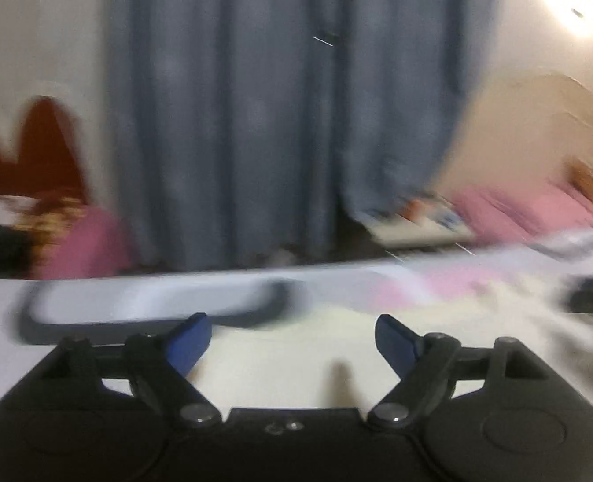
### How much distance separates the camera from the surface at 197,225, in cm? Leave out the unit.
110.1

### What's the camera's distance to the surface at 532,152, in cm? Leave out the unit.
130.6

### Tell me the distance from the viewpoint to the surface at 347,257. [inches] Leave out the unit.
49.0

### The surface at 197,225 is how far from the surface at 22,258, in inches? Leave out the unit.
24.1

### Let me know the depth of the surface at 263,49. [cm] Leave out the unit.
90.0

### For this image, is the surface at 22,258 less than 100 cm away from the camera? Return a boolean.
true

